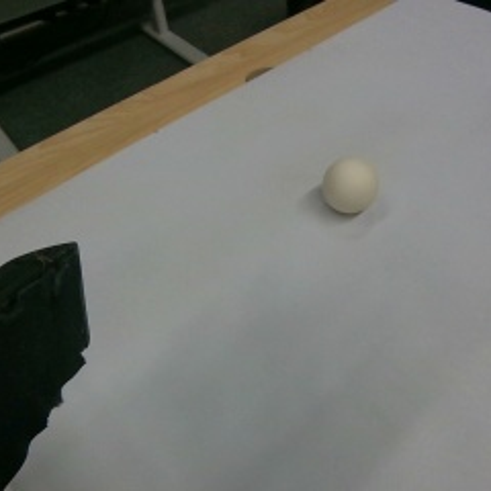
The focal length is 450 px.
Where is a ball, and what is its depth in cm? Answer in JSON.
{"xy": [350, 183], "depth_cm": 30.7}
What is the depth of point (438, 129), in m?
0.389
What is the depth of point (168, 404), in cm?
24.9
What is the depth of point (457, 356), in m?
0.259
